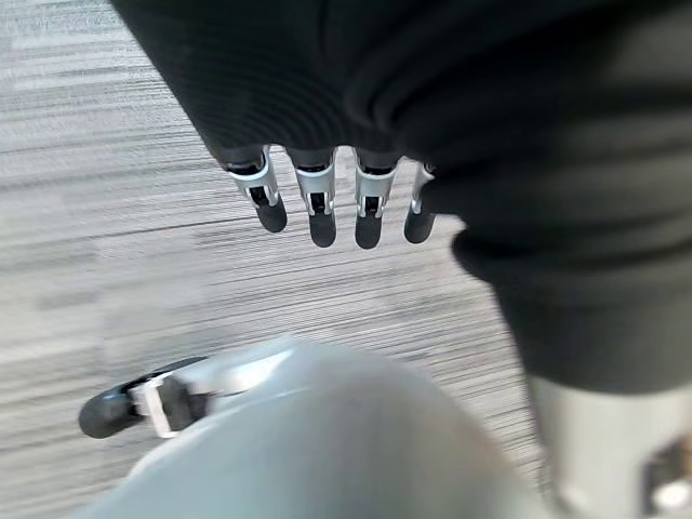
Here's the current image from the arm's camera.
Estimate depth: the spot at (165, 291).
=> 52 cm.
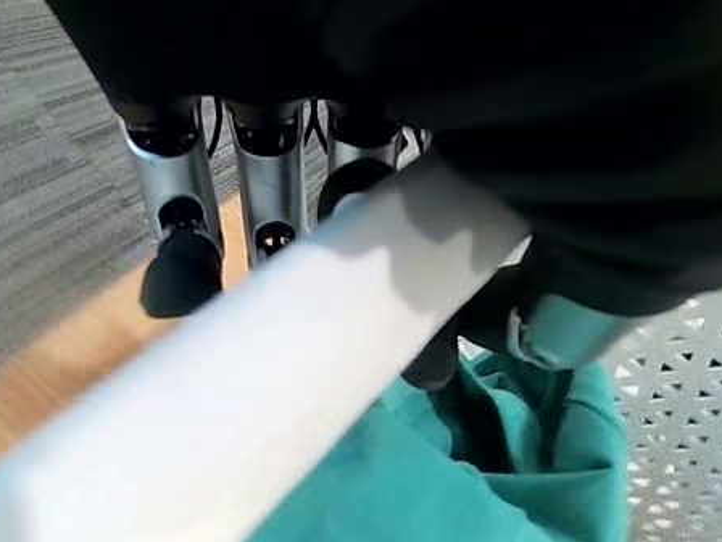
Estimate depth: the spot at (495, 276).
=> 11 cm.
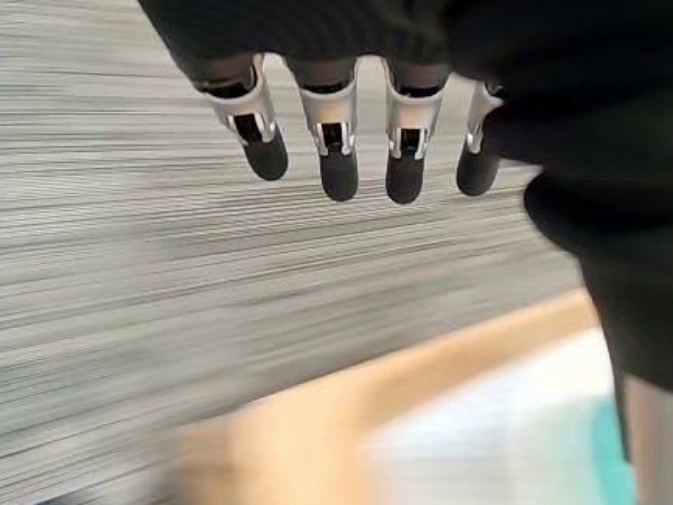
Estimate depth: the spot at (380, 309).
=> 69 cm.
